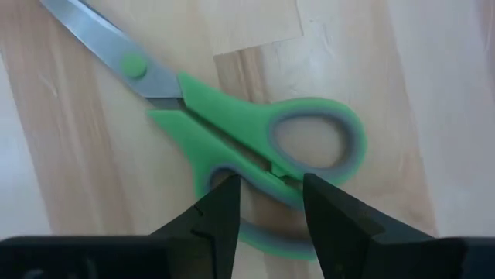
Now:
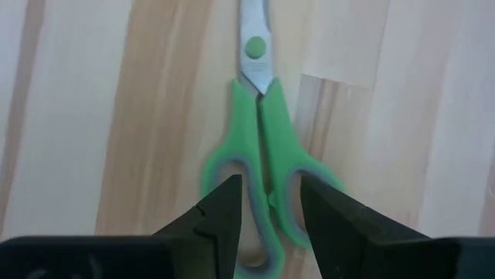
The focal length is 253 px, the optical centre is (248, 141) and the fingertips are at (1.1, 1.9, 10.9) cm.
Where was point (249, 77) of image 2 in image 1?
[154, 95]
